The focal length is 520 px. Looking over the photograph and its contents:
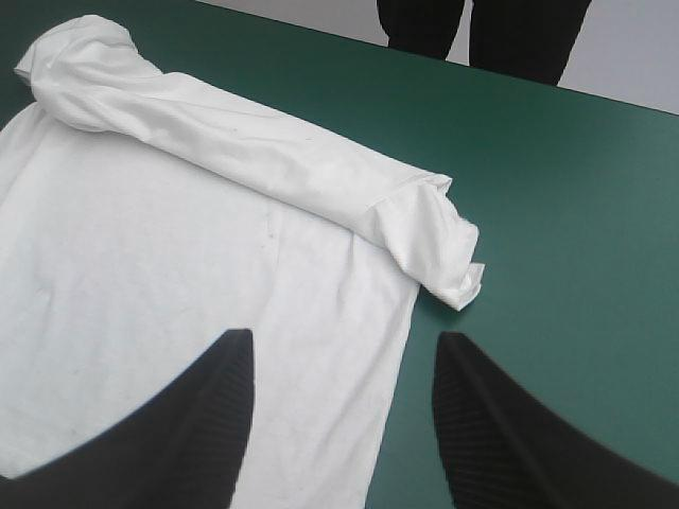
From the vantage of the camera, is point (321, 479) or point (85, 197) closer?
point (321, 479)

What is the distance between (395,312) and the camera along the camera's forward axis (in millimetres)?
465

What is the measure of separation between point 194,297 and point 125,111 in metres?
0.243

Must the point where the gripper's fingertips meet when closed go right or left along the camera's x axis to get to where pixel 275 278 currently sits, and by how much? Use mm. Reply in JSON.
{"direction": "left", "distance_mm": 59}

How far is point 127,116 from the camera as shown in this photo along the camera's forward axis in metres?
0.582

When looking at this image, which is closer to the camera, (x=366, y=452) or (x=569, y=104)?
(x=366, y=452)

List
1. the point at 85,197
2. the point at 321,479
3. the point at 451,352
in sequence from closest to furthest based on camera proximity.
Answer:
the point at 451,352 < the point at 321,479 < the point at 85,197

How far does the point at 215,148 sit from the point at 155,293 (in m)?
0.168

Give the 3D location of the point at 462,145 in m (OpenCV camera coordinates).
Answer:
(0.136, -0.093, 0.578)

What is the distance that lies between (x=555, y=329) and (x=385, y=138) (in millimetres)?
265

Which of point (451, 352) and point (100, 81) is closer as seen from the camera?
point (451, 352)

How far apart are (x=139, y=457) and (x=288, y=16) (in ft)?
6.572

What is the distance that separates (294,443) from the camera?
40.4 centimetres

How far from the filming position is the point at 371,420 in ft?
1.357

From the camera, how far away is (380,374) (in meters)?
0.430

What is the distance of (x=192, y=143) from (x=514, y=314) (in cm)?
36.8

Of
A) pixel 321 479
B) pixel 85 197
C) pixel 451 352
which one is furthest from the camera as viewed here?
pixel 85 197

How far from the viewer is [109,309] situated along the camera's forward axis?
47.2cm

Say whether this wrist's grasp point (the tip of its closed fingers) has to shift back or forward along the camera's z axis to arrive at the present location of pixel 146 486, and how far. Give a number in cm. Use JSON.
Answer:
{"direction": "back", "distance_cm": 6.0}

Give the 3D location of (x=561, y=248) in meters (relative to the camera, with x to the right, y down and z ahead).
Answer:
(0.214, 0.018, 0.506)

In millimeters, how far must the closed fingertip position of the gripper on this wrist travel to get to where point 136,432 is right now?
55

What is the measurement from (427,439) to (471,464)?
1.129ft

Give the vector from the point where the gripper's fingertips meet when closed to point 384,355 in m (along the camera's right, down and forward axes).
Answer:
(0.037, 0.073, 0.316)

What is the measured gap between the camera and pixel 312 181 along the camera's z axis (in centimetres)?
53.3

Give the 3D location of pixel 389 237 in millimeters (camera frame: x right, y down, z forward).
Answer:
(50, 7, 504)

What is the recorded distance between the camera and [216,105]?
1.979 ft

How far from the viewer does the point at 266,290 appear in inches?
18.82
